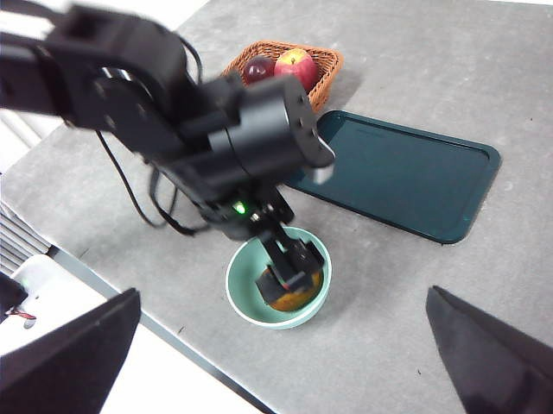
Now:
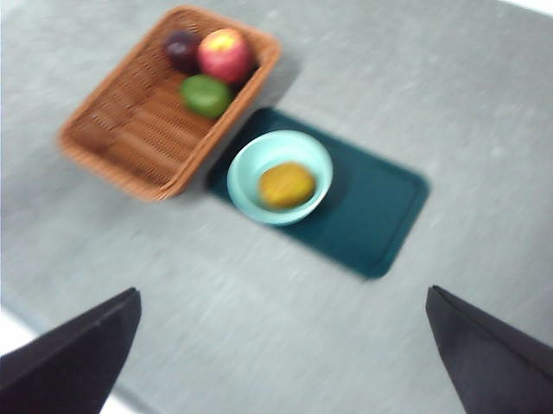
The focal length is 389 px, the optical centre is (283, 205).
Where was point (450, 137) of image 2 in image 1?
[515, 114]
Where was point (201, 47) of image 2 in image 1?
[275, 64]
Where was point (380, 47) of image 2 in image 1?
[435, 54]
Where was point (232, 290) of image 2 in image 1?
hidden
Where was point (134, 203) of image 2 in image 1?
hidden
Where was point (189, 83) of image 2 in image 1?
hidden
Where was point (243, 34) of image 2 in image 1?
[309, 51]
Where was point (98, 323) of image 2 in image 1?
on the gripper
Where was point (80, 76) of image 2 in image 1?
hidden
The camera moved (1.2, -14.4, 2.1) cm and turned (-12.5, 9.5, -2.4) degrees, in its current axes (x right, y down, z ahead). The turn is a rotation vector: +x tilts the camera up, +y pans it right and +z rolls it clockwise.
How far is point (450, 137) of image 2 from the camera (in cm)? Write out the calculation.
In image 1: (515, 114)
Lens distortion: small
Without the rotation = (515, 114) rotated by (12.5, -9.5, 2.4) degrees = (453, 39)
Parallax in y = 39 - 137 = -98 px
Pixels from centre = 39 - 205 = -166 px
Depth = (focal length * move down - pixels from centre * move ahead) / parallax = (389 * (-14.4) - (-166) * 2.1) / (-98) = (-5601.6 - (-348.6)) / (-98) = -5253 / (-98) = 53.6 cm
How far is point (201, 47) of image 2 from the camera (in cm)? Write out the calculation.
In image 1: (275, 64)
Lens distortion: small
Without the rotation = (275, 64) rotated by (12.5, -9.5, 2.4) degrees = (213, -48)
Parallax in y = -48 - 47 = -95 px
Pixels from centre = -48 - 205 = -253 px
Depth = (focal length * move down - pixels from centre * move ahead) / parallax = (389 * (-14.4) - (-253) * 2.1) / (-95) = (-5601.6 - (-531.3)) / (-95) = -5070.3 / (-95) = 53.4 cm
